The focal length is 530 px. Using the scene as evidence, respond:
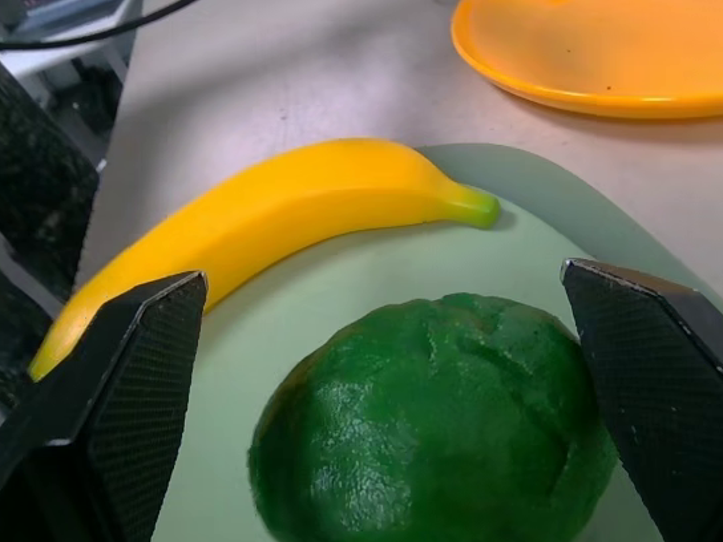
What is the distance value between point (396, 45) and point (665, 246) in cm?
20.6

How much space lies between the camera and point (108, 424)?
59mm

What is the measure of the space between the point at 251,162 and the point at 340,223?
0.096 meters

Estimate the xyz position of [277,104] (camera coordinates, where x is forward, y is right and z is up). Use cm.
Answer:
(30.4, -5.0, 9.9)

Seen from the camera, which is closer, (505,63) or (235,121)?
(505,63)

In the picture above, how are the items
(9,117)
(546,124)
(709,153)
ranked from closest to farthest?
(709,153) → (546,124) → (9,117)

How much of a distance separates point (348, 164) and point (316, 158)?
0.48 inches

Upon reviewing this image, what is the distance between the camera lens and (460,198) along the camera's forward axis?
0.186 metres

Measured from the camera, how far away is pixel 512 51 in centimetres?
26.0

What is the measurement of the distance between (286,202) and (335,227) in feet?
0.069

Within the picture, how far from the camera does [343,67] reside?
1.017 feet

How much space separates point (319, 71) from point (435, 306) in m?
0.256

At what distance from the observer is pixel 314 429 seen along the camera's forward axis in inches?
3.64

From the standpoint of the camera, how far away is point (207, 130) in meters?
0.307

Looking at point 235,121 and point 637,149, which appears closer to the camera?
point 637,149

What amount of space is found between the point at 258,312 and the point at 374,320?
0.101 metres

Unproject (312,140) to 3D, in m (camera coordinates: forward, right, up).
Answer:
(0.265, -0.025, 0.067)

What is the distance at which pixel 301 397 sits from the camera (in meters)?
0.091

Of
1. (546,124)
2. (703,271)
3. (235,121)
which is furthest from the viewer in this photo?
(235,121)

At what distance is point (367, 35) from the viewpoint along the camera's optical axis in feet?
1.089

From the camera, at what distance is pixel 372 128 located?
0.839 ft

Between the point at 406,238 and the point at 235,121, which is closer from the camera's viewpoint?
the point at 406,238

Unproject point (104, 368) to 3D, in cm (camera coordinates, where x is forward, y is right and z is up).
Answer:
(6.2, -3.1, -1.2)
